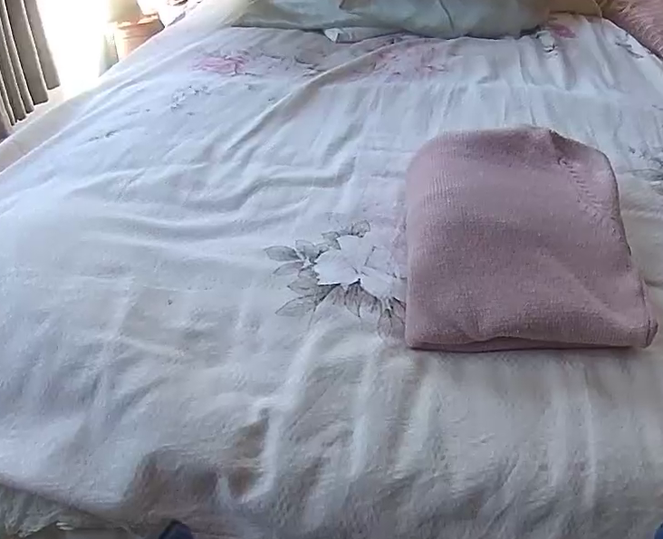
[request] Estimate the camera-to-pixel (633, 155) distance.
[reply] 698 millimetres
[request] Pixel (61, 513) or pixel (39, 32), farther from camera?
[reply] pixel (39, 32)
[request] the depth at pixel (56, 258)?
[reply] 516 millimetres
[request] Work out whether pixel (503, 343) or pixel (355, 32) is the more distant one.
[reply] pixel (355, 32)
